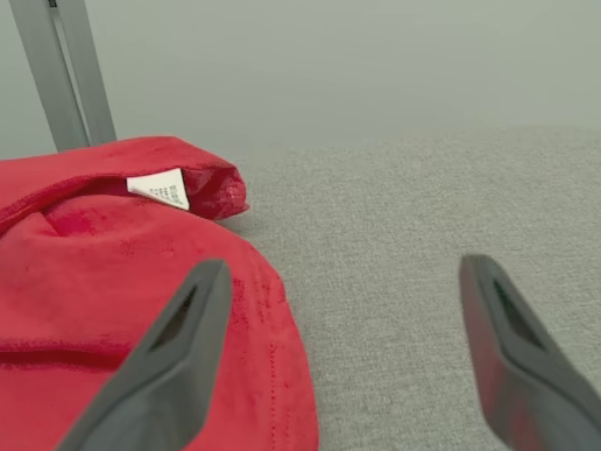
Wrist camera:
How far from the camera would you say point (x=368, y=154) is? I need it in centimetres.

It's 42.6 centimetres away.

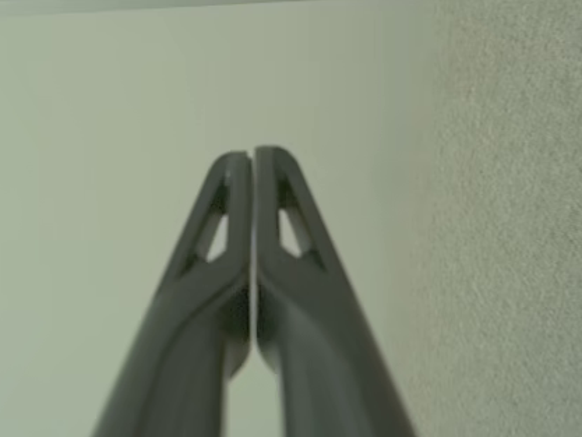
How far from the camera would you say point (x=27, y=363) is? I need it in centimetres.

It's 102.8 centimetres away.

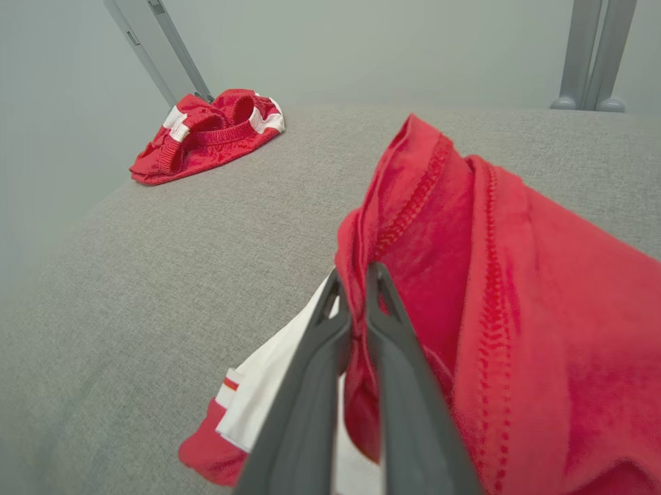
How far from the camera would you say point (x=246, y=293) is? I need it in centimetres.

It's 25.5 centimetres away.

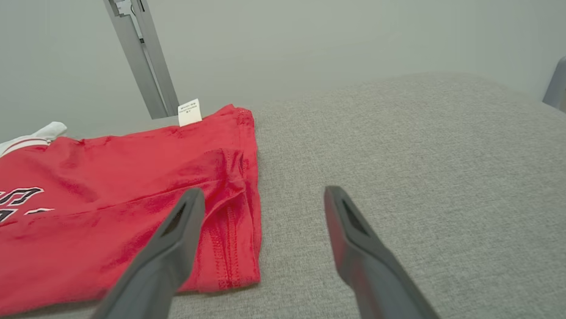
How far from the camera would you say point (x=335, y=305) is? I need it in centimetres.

It's 16.7 centimetres away.

